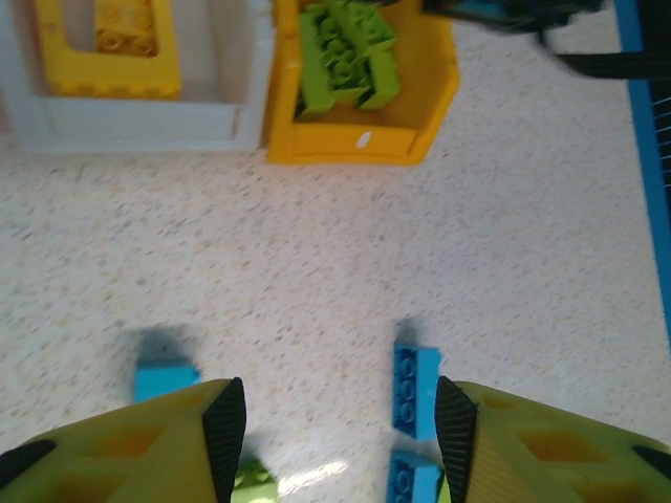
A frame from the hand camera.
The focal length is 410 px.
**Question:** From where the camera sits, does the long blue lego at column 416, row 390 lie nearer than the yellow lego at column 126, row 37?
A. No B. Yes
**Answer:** A. No

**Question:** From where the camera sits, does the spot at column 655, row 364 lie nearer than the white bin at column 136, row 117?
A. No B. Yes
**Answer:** A. No

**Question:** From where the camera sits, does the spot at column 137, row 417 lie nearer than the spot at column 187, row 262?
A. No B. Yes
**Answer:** B. Yes

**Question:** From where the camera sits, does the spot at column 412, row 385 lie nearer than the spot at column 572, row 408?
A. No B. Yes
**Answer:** B. Yes

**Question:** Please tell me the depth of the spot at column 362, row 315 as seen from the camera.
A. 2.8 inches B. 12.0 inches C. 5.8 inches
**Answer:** B. 12.0 inches

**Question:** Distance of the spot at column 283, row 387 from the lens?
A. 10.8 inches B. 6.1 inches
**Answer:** A. 10.8 inches

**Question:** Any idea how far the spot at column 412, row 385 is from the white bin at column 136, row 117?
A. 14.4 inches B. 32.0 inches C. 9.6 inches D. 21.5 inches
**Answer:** C. 9.6 inches

